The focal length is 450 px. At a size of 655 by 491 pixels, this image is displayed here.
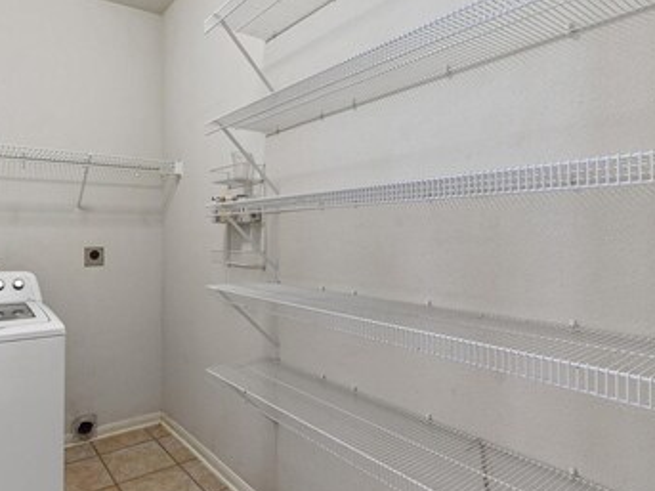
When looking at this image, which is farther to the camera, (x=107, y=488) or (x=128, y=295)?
(x=128, y=295)

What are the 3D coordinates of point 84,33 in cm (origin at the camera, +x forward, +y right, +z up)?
(244, -142, 123)

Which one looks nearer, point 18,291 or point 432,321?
point 432,321

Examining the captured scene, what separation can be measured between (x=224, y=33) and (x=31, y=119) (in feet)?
3.82

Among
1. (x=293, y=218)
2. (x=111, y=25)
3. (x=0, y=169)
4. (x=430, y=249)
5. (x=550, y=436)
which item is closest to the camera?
(x=550, y=436)

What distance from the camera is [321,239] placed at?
169 centimetres

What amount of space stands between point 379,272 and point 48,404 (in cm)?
133

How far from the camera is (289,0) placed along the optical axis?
65.6 inches

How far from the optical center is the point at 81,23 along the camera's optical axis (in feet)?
7.95

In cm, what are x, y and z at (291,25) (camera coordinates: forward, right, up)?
(180, -16, 86)

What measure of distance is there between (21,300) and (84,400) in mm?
807

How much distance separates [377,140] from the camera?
1499 mm

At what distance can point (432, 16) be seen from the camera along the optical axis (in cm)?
135

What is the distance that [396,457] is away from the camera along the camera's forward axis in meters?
1.23

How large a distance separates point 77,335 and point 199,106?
149 centimetres

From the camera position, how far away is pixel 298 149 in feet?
5.79

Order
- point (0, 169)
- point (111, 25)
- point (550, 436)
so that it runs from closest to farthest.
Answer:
point (550, 436) < point (0, 169) < point (111, 25)

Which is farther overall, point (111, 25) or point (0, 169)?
point (111, 25)

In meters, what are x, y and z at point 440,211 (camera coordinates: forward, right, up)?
(1.34, 0.29, 0.10)

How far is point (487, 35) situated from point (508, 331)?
692 millimetres

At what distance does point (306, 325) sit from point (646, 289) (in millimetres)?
1043

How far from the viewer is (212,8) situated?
228 cm

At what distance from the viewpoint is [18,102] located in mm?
2201
